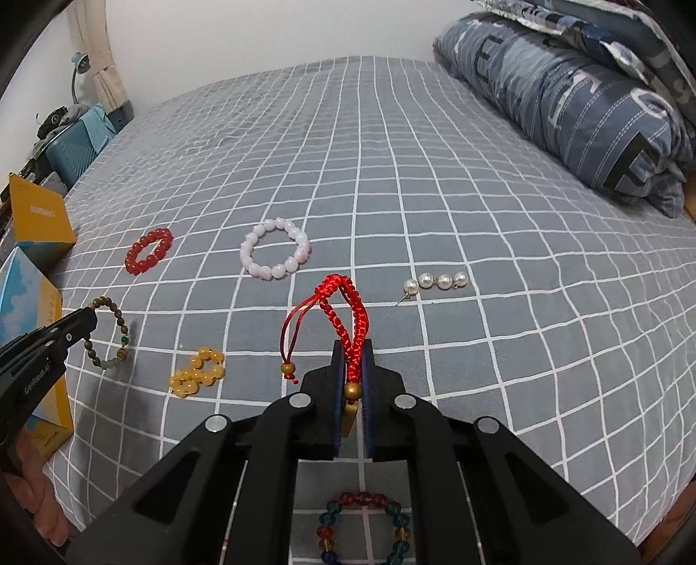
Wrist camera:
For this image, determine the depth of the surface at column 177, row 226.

28.5 cm.

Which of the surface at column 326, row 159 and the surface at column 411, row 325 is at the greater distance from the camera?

The surface at column 326, row 159.

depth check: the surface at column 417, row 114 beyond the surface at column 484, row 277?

Yes.

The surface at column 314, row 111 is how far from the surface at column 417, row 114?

24.0 cm.

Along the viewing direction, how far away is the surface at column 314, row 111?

53.8 cm.

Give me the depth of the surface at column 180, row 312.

20.1 cm.

